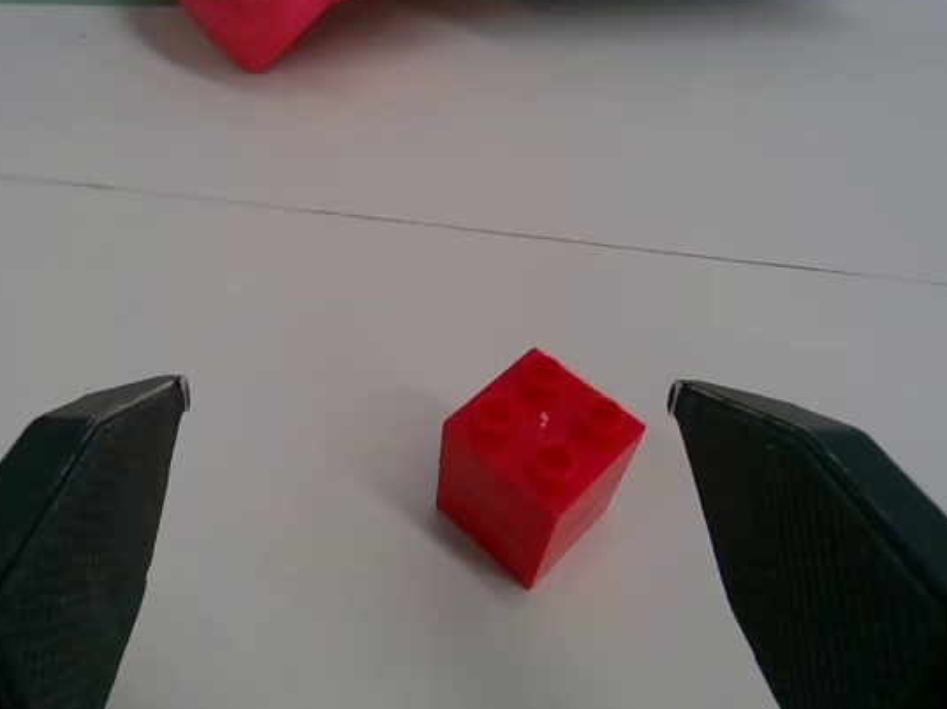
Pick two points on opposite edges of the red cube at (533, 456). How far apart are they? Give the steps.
Real span ≈ 4.4 cm
Opposite edges: (464, 532), (595, 389)
Span in pixels = √((595 − 464)² + (532 − 389)²) = 194 px
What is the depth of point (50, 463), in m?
0.066
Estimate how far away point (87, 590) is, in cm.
6.8
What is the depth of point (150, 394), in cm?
8.9
